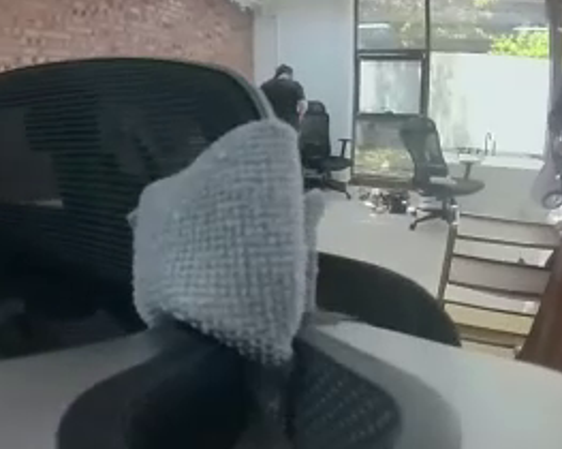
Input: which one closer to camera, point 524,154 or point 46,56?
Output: point 46,56
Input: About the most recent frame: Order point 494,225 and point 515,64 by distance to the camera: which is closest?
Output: point 494,225
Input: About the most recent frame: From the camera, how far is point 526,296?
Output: 1.13 m
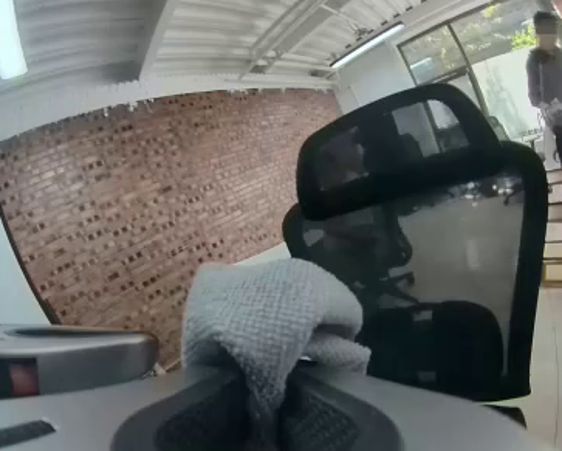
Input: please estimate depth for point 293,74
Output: 3.33 m
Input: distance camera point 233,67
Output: 2.58 m
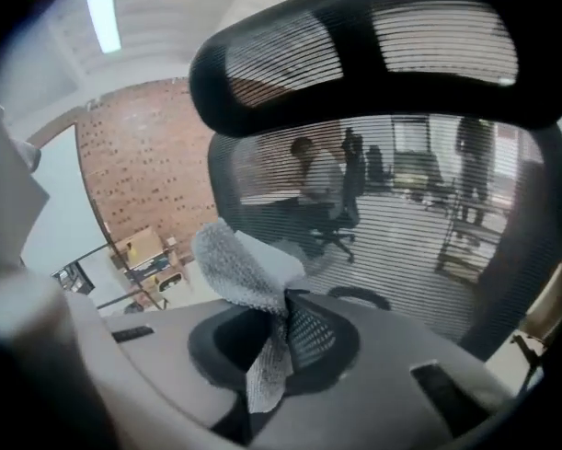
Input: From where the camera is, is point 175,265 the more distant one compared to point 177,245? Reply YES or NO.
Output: NO
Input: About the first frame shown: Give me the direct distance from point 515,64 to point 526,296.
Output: 3.22 m
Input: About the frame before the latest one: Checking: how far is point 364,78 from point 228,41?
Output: 2.55 m
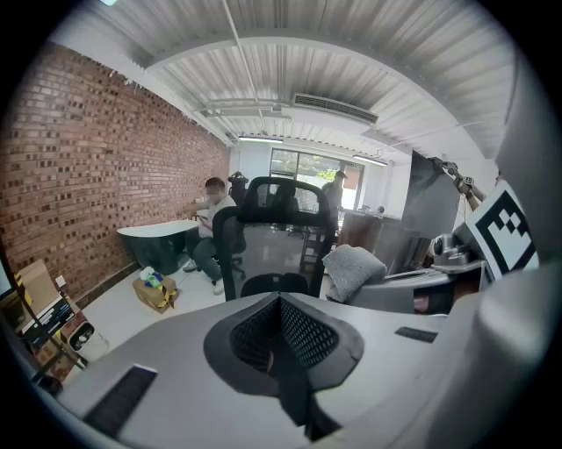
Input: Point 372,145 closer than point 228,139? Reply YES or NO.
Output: YES
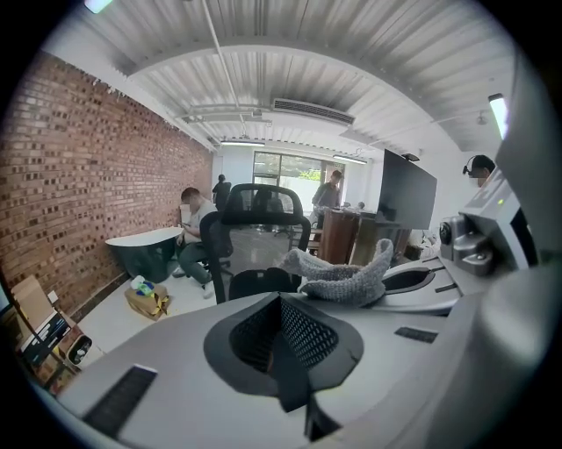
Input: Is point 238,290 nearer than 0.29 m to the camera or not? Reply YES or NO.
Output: NO
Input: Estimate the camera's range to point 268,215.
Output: 0.54 m
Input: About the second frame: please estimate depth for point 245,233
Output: 2.37 m
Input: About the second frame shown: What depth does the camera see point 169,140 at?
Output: 1.97 m
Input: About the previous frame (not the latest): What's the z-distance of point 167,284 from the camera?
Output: 0.97 m
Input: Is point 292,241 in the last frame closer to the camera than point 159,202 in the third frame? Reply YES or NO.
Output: YES
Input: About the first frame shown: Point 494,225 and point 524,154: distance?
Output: 2.88 m
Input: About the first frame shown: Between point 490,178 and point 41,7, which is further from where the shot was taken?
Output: point 490,178
